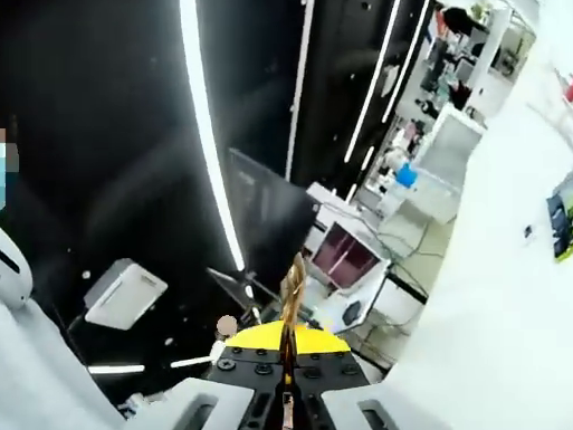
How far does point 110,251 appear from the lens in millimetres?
1930

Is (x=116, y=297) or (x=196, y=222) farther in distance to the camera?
(x=196, y=222)

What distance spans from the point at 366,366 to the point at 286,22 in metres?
3.435

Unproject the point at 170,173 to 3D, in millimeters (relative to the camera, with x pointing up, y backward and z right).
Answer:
(416, -2148, -1164)

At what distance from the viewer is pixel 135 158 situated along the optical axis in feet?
5.650

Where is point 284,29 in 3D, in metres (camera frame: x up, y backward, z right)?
(2.107, -2.079, -0.021)

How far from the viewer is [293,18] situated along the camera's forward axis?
2.037 meters

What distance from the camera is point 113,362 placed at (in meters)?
2.595

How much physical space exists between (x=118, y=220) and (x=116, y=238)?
21.5cm

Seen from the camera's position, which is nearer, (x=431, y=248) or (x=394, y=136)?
(x=431, y=248)

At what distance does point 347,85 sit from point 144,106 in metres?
3.555

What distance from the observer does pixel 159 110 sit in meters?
1.638

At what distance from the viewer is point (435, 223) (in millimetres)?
3172

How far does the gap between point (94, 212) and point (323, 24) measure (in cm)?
339.6

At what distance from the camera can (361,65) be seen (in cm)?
367.3

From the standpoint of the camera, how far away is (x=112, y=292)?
1788 millimetres

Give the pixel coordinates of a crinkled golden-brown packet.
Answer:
(292, 288)
